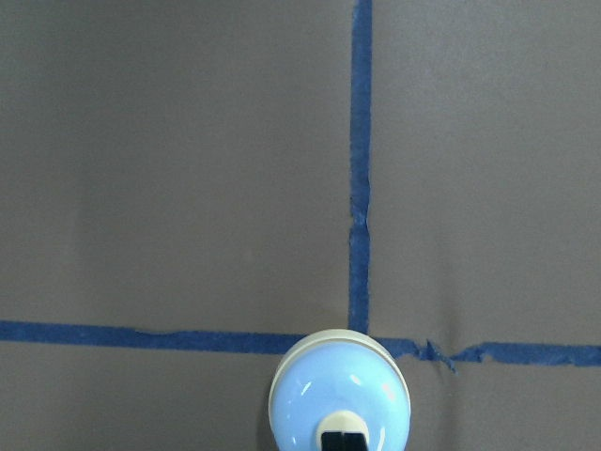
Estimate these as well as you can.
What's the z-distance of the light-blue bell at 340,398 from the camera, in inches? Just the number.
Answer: 6.8
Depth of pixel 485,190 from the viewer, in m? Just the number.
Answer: 0.212
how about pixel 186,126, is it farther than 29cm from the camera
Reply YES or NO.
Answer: NO
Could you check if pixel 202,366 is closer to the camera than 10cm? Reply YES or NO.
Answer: NO
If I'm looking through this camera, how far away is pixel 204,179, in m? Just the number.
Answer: 0.216
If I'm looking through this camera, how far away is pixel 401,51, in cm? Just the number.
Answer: 21.6
